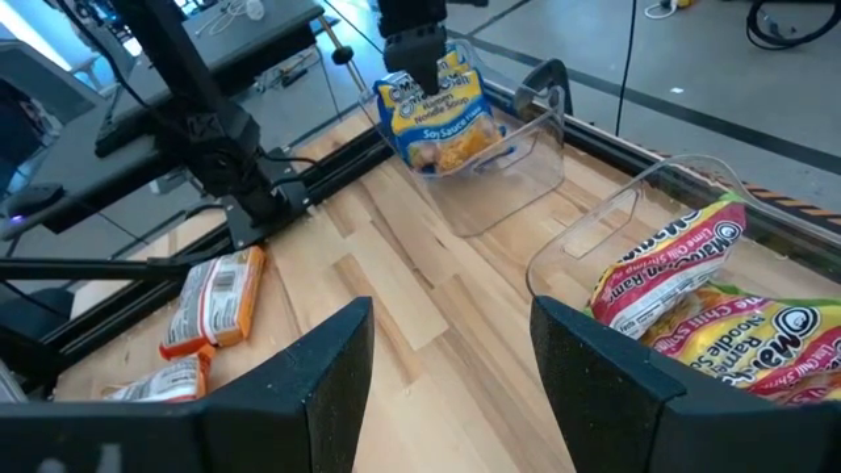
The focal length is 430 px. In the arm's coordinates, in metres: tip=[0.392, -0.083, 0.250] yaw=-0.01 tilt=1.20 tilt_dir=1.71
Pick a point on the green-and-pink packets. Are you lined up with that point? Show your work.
Green-and-pink packets: pixel (710, 296)
Going straight down, the gripper lands: below the picture
Error right in the picture: about 0.133 m
Error up in the picture: about 0.121 m
Picture right, in the arm's axes = (cos(yaw), sin(yaw)) = (cos(-0.01), sin(-0.01)) = (1.000, -0.010)
Picture up, in the arm's axes = (-sin(yaw), cos(yaw)) = (0.010, 1.000)
Move = error right * picture right + error up * picture up = 0.133 * (1.000, -0.010) + 0.121 * (0.010, 1.000) = (0.134, 0.120) m
Target = tip + move = (0.392, -0.083) + (0.134, 0.120) = (0.526, 0.037) m
Distance to move = sqrt(0.134^2 + 0.120^2) = 0.180 m
Lined up (within 0.02 m)? 0.180 >= 0.02, so no
